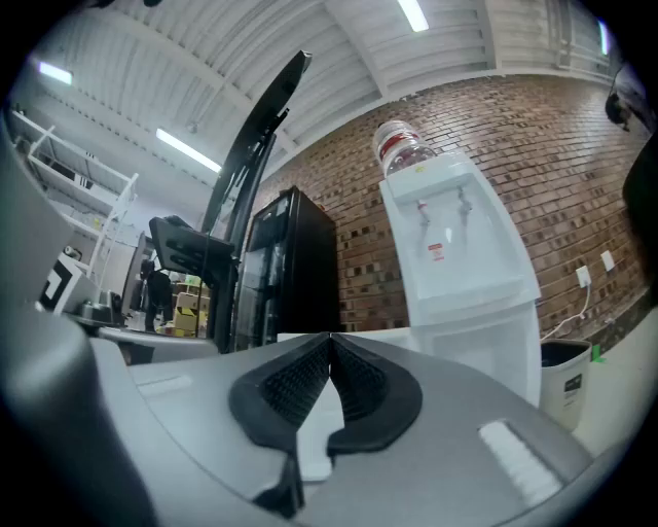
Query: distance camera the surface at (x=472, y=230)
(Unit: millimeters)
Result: Around 292 mm.
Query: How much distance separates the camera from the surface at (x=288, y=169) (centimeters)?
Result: Around 180.0 cm.
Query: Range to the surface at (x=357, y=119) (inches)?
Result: Around 53.9 in.
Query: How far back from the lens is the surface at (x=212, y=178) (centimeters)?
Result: Around 229.2 cm.
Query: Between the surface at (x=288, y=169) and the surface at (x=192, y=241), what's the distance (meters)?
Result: Around 1.840 m.
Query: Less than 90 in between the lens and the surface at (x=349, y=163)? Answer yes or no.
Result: Yes.
